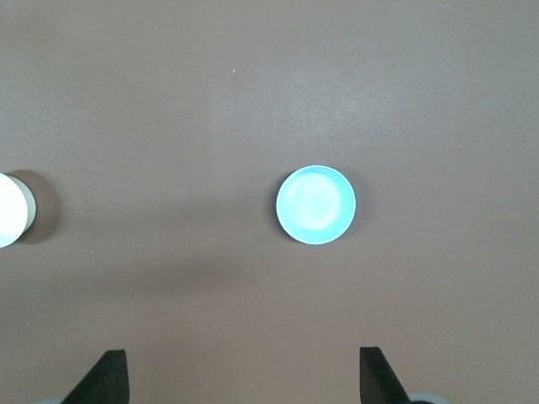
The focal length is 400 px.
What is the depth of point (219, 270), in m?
0.650
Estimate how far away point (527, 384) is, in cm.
69.2
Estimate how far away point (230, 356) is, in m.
0.676
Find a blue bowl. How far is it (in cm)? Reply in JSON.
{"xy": [315, 198], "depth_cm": 61.8}
